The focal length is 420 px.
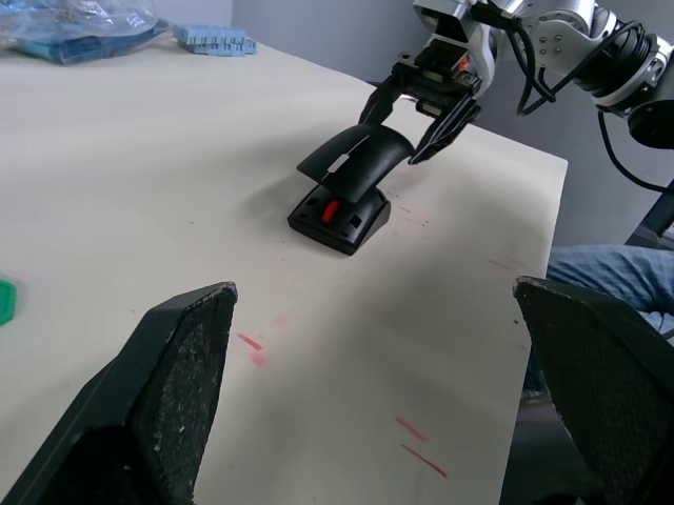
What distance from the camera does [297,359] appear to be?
204mm

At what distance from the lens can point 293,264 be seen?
26.8 cm

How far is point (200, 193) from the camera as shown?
313 millimetres

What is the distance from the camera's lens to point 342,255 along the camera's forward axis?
0.964ft

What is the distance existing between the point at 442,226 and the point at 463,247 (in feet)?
0.105

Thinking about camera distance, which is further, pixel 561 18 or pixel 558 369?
pixel 561 18

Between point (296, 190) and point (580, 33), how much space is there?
26.4 centimetres

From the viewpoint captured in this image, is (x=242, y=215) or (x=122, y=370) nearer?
(x=122, y=370)

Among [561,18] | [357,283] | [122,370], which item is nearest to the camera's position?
[122,370]

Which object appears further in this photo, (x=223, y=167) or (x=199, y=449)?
(x=223, y=167)

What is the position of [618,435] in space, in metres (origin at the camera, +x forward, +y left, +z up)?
(0.066, -0.045, -0.030)

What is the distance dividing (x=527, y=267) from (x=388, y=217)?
12.4 centimetres

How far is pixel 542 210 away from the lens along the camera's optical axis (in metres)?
0.475

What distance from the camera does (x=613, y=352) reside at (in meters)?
0.067

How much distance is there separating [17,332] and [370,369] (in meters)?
0.158

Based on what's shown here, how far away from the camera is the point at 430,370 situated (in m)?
0.221

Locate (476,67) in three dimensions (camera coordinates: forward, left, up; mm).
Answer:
(326, -109, 145)

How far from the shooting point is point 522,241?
0.391 metres

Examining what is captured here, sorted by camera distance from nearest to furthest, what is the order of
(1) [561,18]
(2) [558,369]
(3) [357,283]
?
(2) [558,369] < (3) [357,283] < (1) [561,18]

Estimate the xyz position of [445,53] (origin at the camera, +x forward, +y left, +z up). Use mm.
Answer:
(325, -85, 156)

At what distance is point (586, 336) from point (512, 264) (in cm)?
29.1

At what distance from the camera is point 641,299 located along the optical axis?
883 millimetres
